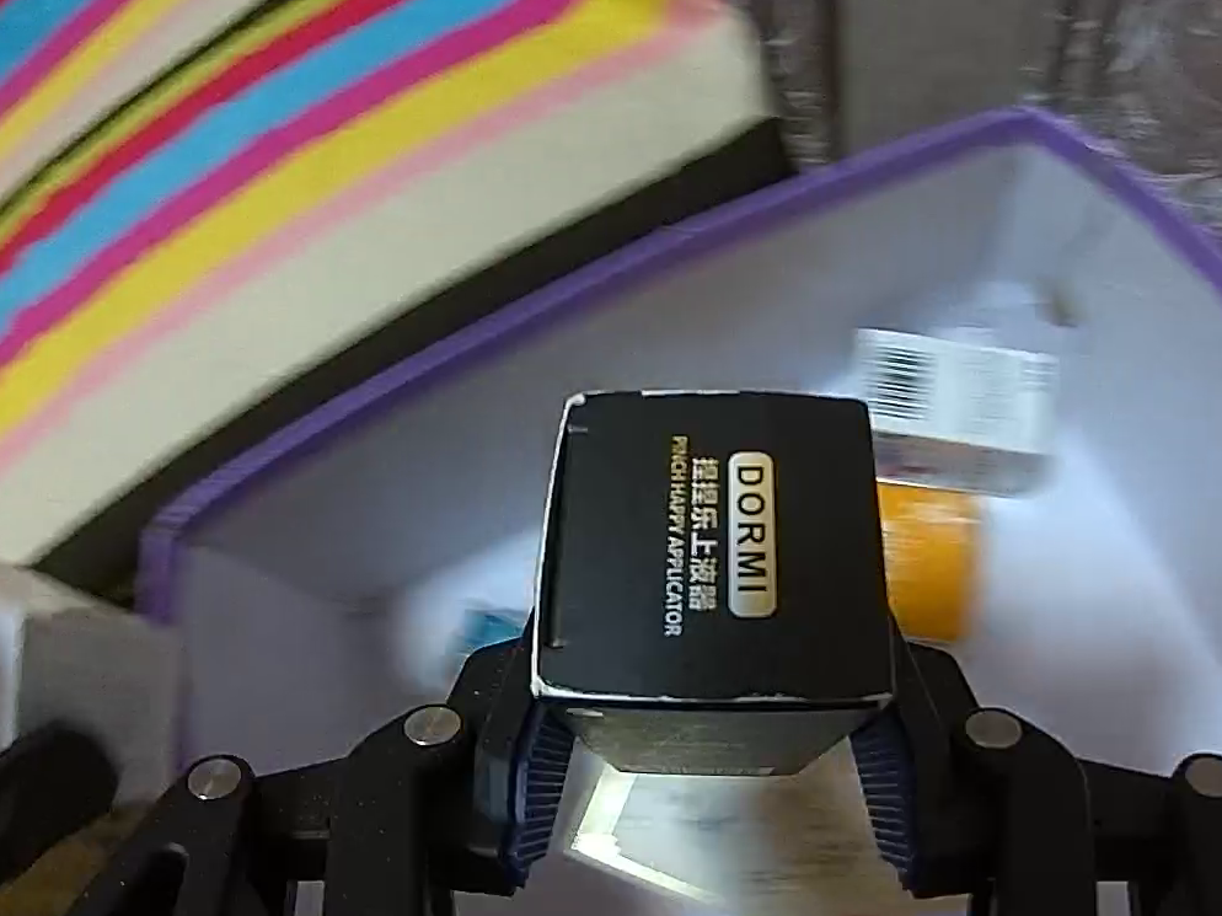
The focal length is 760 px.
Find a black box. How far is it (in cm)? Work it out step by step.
Position in the image: (709, 585)
Edges: (539, 583), (884, 583)
Size in pixels = 884 − 539 = 345 px
Actual size ≈ 3.7 cm
Depth = focal length × actual size ÷ size in pixels = 760 × 3.7 ÷ 345 = 8.2 cm
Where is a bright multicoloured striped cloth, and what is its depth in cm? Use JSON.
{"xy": [150, 191], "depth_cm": 30.9}
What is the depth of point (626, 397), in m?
0.091
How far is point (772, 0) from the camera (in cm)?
67.2
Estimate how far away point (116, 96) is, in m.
0.406
